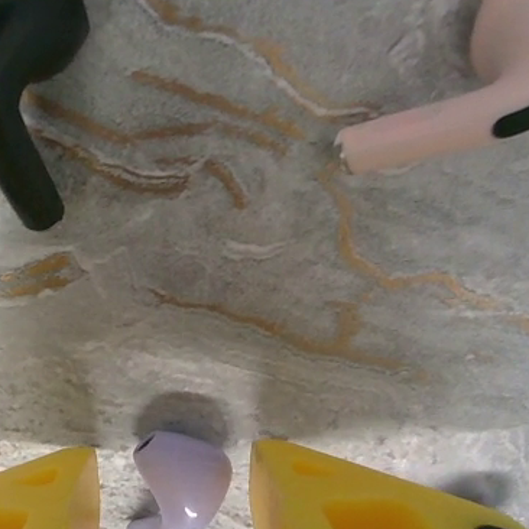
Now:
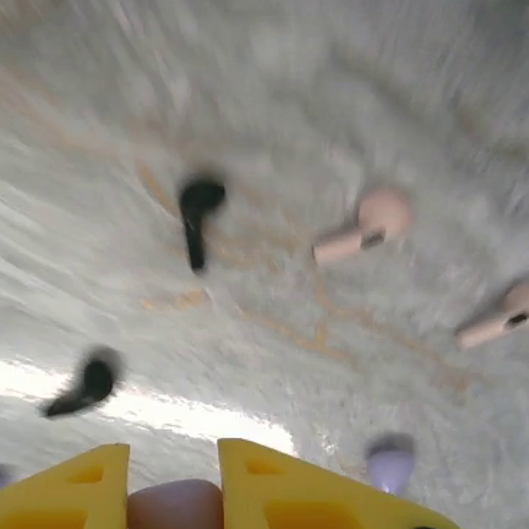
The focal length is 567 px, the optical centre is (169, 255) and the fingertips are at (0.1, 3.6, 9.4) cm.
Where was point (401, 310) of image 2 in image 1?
[528, 264]
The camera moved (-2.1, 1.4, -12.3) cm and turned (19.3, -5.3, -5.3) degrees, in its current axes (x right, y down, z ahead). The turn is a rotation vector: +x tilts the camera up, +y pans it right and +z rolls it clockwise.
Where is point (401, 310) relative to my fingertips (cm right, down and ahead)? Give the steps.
Match in image 1: (528, 264)
Lens distortion: small
With the camera's turn undone = (528, 264) rotated by (-19.3, 5.3, 5.3) degrees = (627, 514)
Disparity in x = 627 - 401 = 226 px
Pixels from centre = 627 - 169 = 458 px
Depth = (focal length × move right - pixels from centre × move ahead) / disparity = (567 × (-2.1) - 458 × (-12.3)) / 226 = (-1190.7 - (-5633.4)) / 226 = 4442.7 / 226 = 19.7 cm
Right of the camera = (x - centre x) × depth / focal length = (401 - 169) × 19.7 / 567 = 8.1 cm
Down from the camera = (y - centre y) × depth / focal length = (310 - 255) × 19.7 / 567 = 1.9 cm
From the fingertips = (right, down, depth) - fingertips = (8.1, 1.9, 19.7) - (0.1, 3.6, 9.4) = (8.0, -1.7, 10.3) cm
Between the fingers? no
